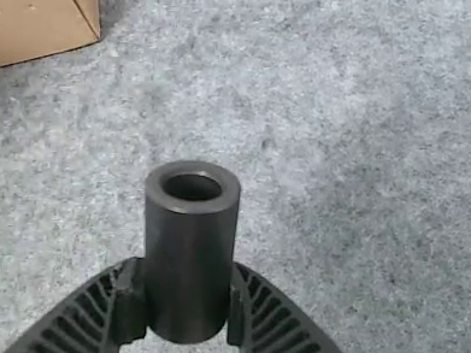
the short black cylindrical sleeve measured length:
4.2 cm
the short black cylindrical sleeve width:
1.9 cm
depth reading for the short black cylindrical sleeve:
11.1 cm
